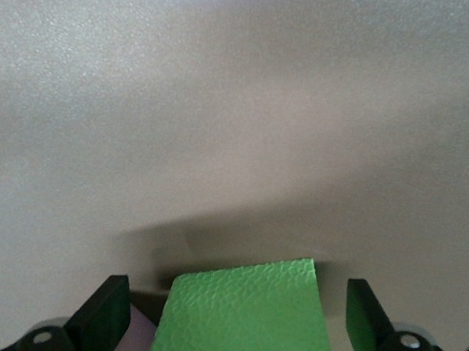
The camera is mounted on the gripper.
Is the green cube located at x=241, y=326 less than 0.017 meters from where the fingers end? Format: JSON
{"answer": false}
